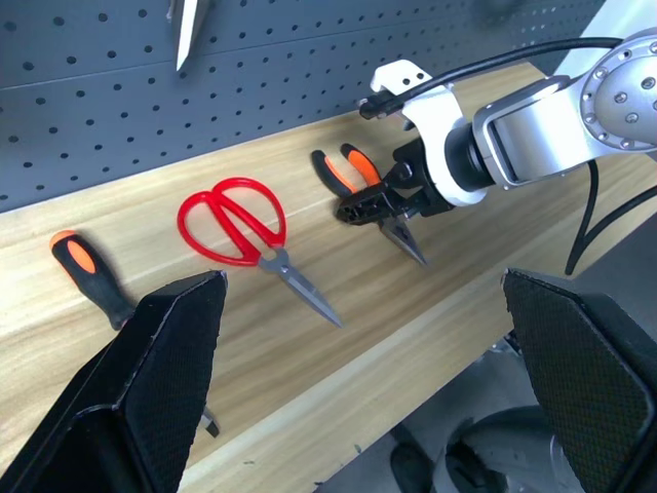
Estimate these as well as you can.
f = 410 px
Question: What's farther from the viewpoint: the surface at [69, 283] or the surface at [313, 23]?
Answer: surface at [313, 23]

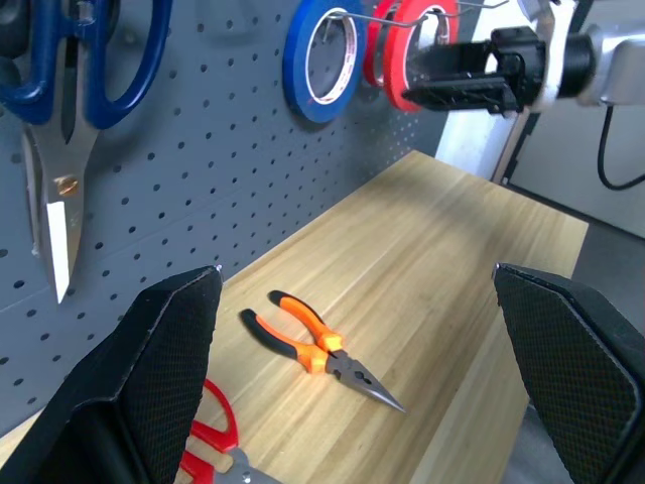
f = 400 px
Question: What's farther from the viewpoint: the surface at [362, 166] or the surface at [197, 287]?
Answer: surface at [362, 166]

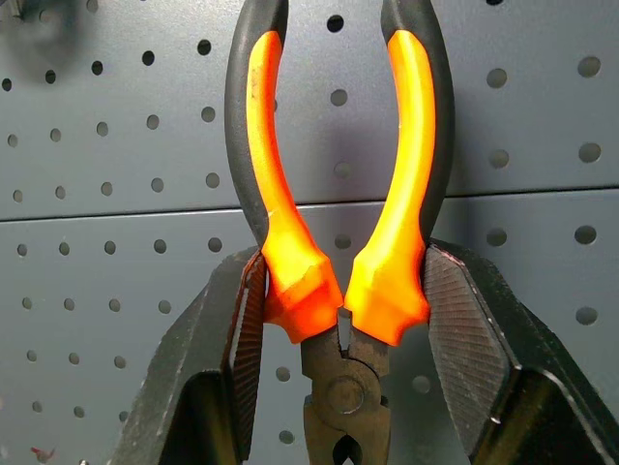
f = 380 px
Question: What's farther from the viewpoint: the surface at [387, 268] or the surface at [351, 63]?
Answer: surface at [351, 63]

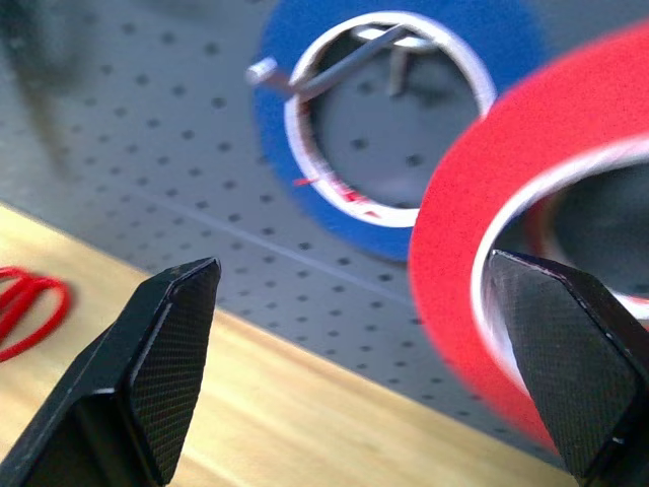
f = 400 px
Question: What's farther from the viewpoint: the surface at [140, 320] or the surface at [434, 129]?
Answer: surface at [434, 129]

